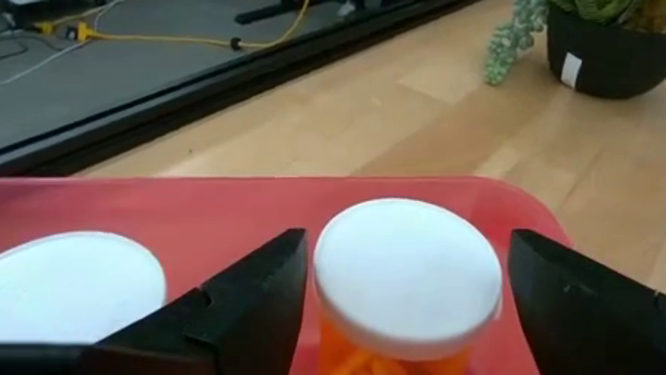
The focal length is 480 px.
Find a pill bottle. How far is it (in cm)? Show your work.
Pixel: (406, 263)
Edges: (322, 312), (498, 312)
Size in pixels = 498 - 322 = 176 px
Actual size: about 3.7 cm
Depth = focal length * actual size / size in pixels = 480 * 3.7 / 176 = 10.1 cm
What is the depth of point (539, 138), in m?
0.293
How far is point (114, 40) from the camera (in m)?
2.276
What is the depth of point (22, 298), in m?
0.086
